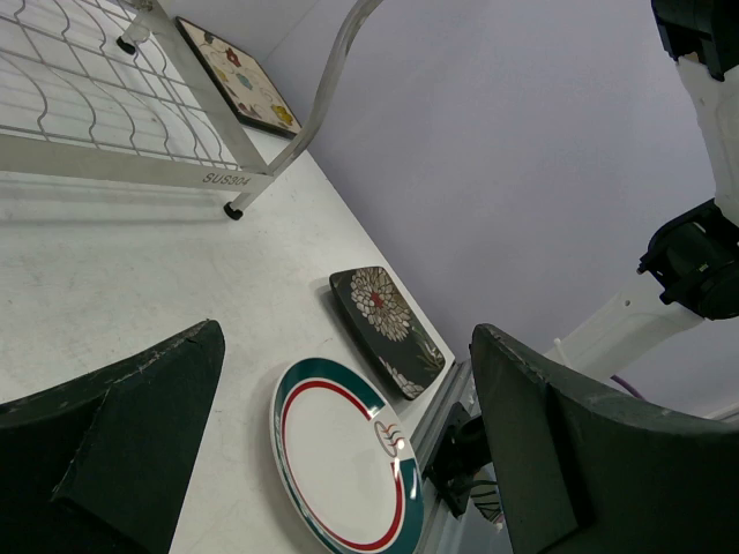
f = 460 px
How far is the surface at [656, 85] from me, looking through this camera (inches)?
I'd say 27.8 in.
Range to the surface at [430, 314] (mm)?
Maybe 896 mm.
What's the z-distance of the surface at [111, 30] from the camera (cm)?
Depth: 56.6 cm.
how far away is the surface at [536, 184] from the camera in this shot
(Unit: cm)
The depth is 79.2 cm.
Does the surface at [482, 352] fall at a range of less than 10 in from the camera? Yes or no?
yes
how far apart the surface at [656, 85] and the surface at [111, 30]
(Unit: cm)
That's roughly 79.4 cm.
